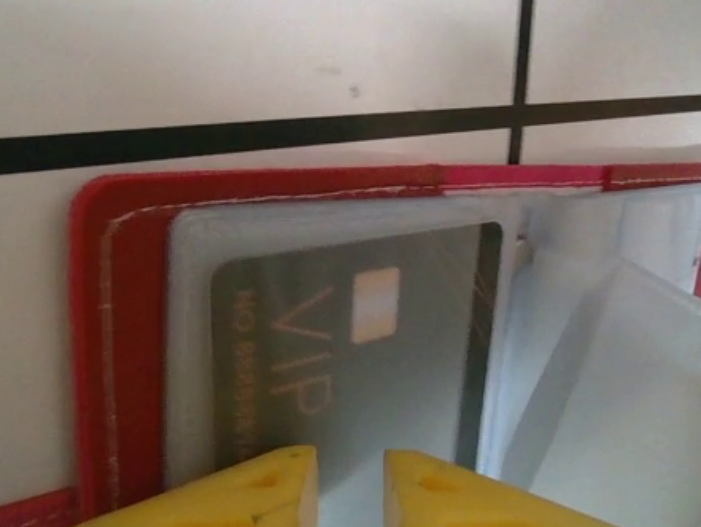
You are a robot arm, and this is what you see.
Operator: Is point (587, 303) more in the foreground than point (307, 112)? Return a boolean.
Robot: false
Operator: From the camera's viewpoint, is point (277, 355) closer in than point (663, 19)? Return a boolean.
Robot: true
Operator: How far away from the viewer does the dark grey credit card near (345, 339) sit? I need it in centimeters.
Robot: 9.5 centimeters
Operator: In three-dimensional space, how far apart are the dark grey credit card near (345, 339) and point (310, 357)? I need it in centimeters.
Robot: 0.6 centimeters
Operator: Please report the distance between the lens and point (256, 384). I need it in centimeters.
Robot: 8.7 centimeters
